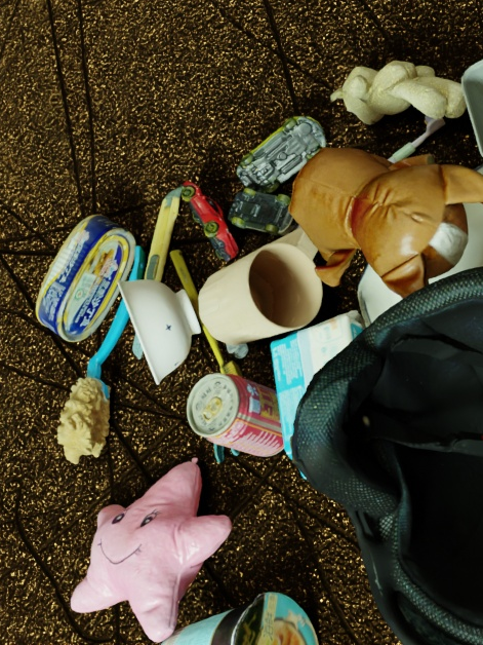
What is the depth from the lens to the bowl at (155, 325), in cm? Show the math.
Opposite edges: (121, 283), (161, 382)
Real size parallel to the image plane: about 11.3 cm
Size in the image = sqrt((161 - 121)^2 + (382 - 283)^2) = 107 px
Focal length: about 940 px
Depth = focal length * real size / size in the image = 940 * 11.3 / 107 = 99.3 cm
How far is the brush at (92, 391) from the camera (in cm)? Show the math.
Opposite edges: (135, 246), (89, 454)
Real size parallel to the image plane: about 23.9 cm
Size in the image = sqrt((135 - 89)^2 + (454 - 246)^2) = 213 px
Depth = focal length * real size / size in the image = 940 * 23.9 / 213 = 105.5 cm
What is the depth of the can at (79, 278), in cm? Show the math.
Opposite edges: (115, 223), (54, 333)
Real size parallel to the image plane: about 14.6 cm
Size in the image = sqrt((115 - 54)^2 + (333 - 223)^2) = 126 px
Depth = focal length * real size / size in the image = 940 * 14.6 / 126 = 108.9 cm
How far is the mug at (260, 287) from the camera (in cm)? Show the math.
Opposite edges: (201, 324), (316, 268)
Real size parallel to the image plane: about 12.5 cm
Size in the image = sqrt((316 - 201)^2 + (324 - 268)^2) = 128 px
Depth = focal length * real size / size in the image = 940 * 12.5 / 128 = 91.8 cm
